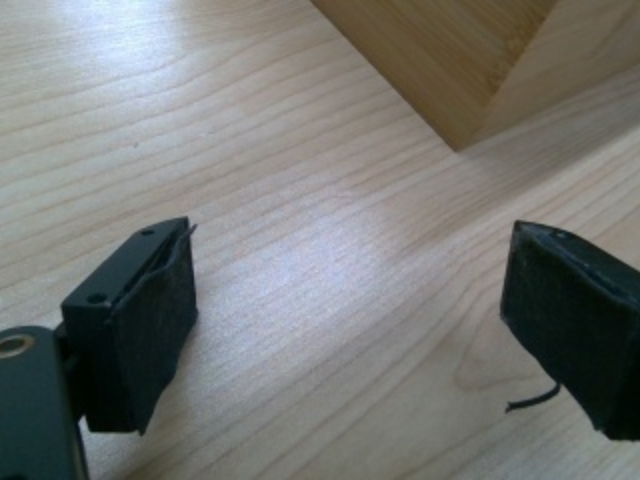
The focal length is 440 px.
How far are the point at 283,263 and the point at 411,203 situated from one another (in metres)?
0.044

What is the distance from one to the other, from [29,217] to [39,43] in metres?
0.067

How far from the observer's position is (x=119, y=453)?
88 mm

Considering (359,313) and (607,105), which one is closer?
(359,313)

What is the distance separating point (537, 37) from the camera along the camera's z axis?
112mm

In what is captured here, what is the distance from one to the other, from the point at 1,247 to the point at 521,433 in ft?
0.441

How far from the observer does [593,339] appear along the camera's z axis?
2.79 inches

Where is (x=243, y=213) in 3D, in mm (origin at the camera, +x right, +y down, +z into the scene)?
(-22, -8, 121)

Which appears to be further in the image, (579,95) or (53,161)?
(579,95)

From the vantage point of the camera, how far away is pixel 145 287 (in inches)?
2.66

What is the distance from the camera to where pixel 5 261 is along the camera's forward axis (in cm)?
10.3

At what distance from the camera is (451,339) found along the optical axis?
4.46 inches

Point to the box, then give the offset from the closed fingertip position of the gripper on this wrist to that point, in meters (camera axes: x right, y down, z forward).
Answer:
(471, 61), offset (0.038, -0.060, 0.014)

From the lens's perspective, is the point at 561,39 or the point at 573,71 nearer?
the point at 561,39

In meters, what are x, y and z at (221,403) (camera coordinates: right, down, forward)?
(-0.022, 0.036, 0.096)

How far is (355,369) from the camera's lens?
105 millimetres

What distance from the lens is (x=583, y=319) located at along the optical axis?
7.2 centimetres

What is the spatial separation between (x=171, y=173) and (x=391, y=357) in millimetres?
78
